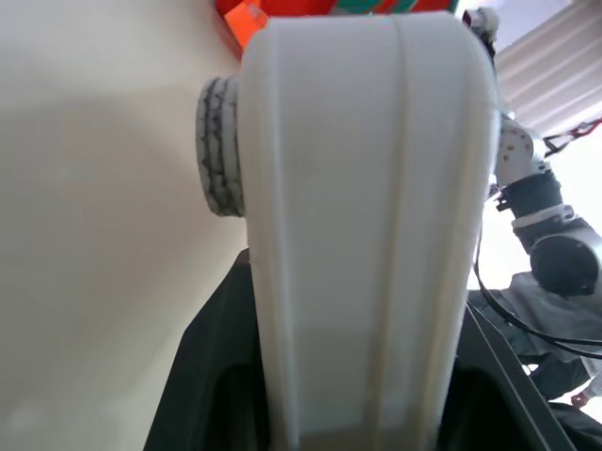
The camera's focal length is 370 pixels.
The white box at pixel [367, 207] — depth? 5.5 centimetres.
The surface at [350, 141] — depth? 5.4 centimetres.
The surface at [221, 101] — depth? 6.1 centimetres.
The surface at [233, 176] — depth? 6.2 centimetres.
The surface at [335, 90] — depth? 5.4 centimetres.
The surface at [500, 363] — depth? 6.1 centimetres.
